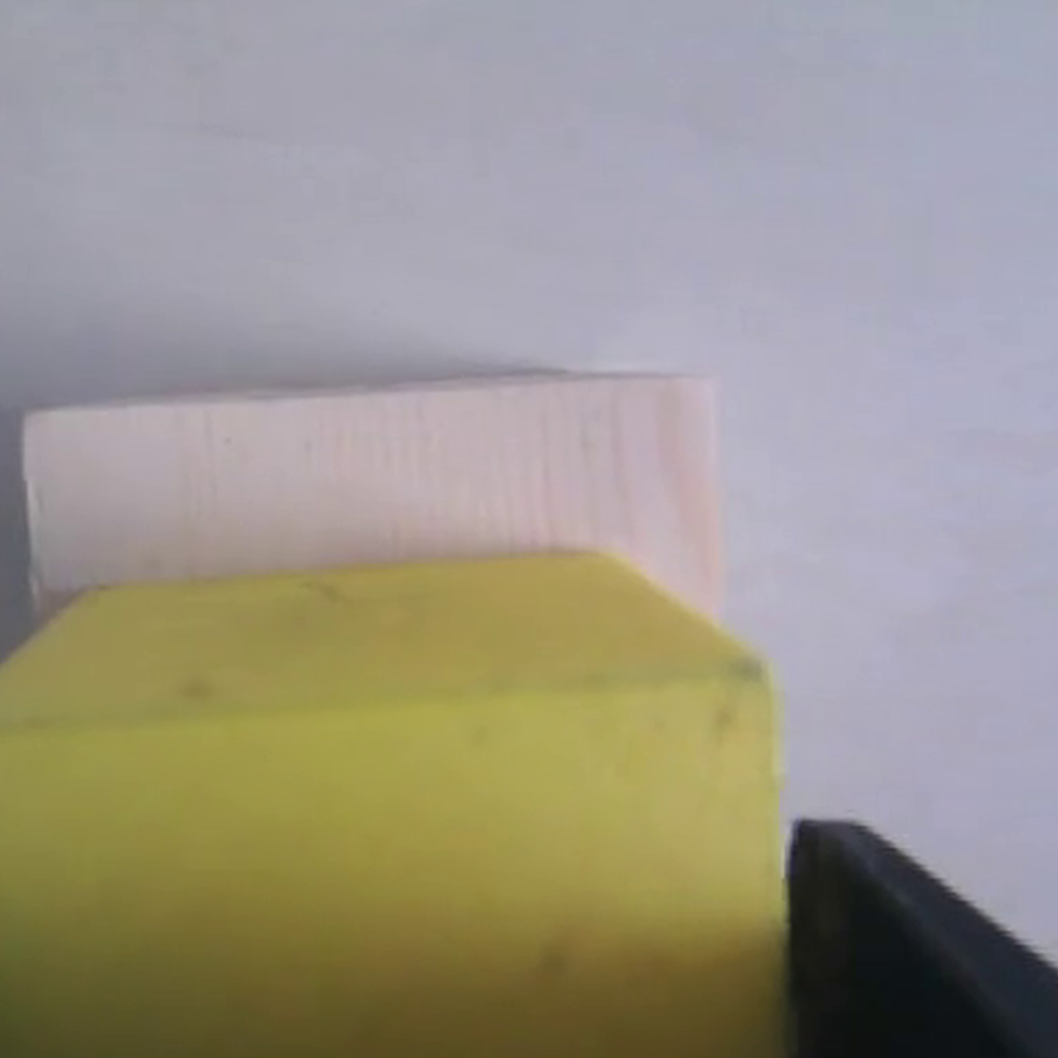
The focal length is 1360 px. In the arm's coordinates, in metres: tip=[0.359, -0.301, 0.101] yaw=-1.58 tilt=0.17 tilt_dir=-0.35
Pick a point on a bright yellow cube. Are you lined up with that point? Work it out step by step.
Bright yellow cube: pixel (363, 888)
Going straight down, the gripper lands at: (416, 914)
Offset right in the image ≈ -0.006 m
Offset up in the image ≈ 0.012 m
Image right, in the arm's axes = (cos(yaw), sin(yaw)) = (cos(-1.58), sin(-1.58)) = (-0.009, -1.000)
Image up, in the arm's axes = (-sin(yaw), cos(yaw)) = (1.000, -0.009)
Move = offset right · image right + offset up · image up = -0.006 · (-0.009, -1.000) + 0.012 · (1.000, -0.009) = (0.012, 0.006) m
Target = tip + move = (0.359, -0.301) + (0.012, 0.006) = (0.371, -0.295) m
Distance to move = √(0.012² + 0.006²) = 0.013 m
Lined up (within 0.02 m)? 0.013 < 0.02, so yes
